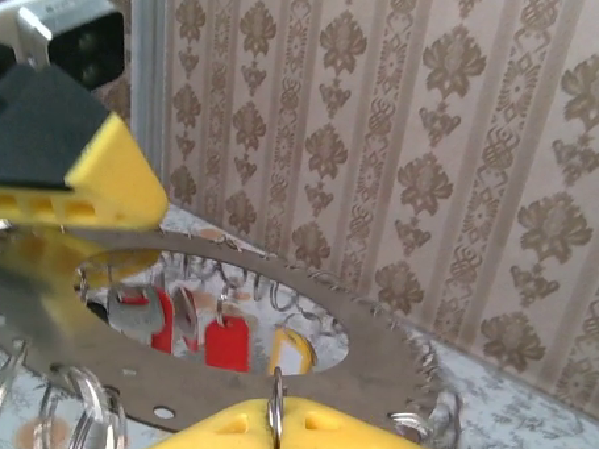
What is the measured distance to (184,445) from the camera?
7.2 centimetres

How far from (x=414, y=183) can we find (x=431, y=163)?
1.26 inches

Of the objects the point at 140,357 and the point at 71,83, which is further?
the point at 71,83

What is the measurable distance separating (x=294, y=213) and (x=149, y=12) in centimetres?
39.7

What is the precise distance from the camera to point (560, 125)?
19.61 inches

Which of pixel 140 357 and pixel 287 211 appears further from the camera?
pixel 287 211

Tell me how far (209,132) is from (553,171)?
1.642 ft

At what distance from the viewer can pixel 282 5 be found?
0.667 meters

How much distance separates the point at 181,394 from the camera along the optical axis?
0.354ft

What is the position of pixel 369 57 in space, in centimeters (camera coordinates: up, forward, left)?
(19.5, 60.8, -8.1)

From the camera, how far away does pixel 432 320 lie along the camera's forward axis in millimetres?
631

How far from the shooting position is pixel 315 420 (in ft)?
0.266

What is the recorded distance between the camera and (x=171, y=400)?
4.18 inches

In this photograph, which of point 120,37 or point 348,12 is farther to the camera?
point 348,12

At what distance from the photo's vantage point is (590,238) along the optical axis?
50.3 cm

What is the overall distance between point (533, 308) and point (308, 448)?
0.542 meters

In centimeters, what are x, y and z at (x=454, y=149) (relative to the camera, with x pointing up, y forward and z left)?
(8.1, 56.8, -16.7)

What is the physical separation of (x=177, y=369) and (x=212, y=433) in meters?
0.044

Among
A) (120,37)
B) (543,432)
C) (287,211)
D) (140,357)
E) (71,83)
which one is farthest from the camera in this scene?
(287,211)

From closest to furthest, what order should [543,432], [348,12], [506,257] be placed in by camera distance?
[543,432] → [506,257] → [348,12]

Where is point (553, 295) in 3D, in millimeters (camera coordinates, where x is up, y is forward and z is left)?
(-72, 535, -258)

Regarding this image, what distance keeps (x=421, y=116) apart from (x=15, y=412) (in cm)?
49.5

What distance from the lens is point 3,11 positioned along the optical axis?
211 mm
